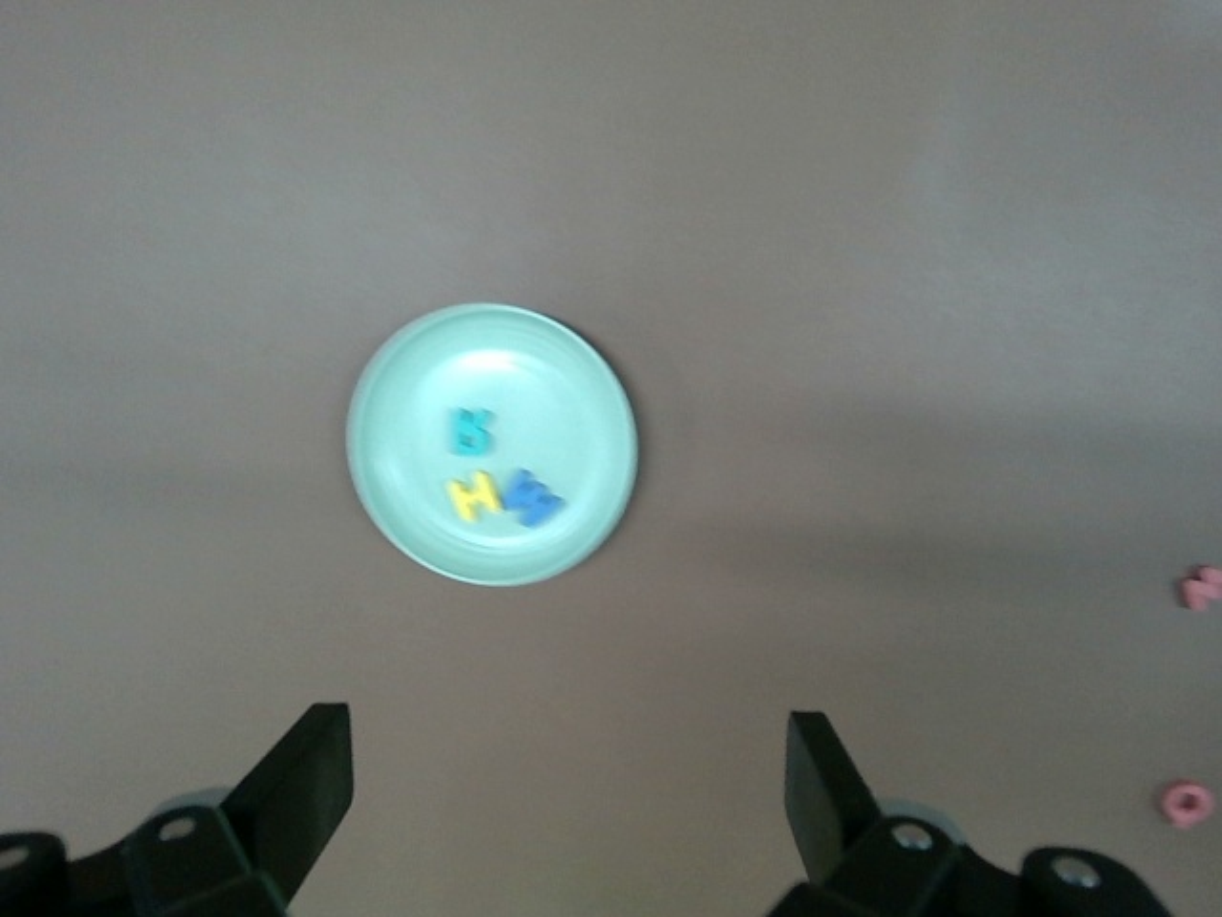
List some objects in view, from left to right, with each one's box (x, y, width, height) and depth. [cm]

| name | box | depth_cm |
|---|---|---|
| turquoise plate | [348, 304, 290, 281] | 53.8 |
| blue letter | [502, 470, 63, 57] | 54.1 |

